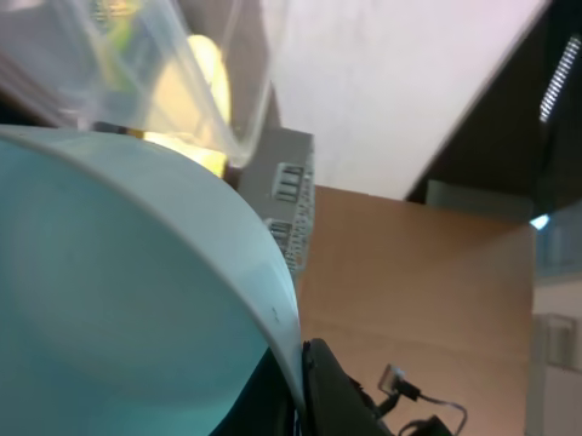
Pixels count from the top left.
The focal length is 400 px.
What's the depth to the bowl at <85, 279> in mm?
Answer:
137
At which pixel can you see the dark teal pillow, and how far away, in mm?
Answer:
not in frame
